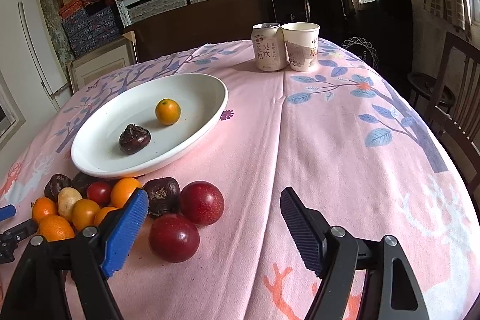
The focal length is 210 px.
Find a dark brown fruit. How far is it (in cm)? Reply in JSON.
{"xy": [133, 140], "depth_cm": 24.8}
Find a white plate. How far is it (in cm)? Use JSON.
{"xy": [187, 89], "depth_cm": 36.4}
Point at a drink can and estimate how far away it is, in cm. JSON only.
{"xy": [267, 47], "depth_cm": 34.7}
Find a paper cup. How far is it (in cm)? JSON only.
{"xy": [300, 46], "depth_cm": 31.2}
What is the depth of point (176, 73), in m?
0.478
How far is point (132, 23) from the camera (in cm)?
110.4
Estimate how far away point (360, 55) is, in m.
0.910
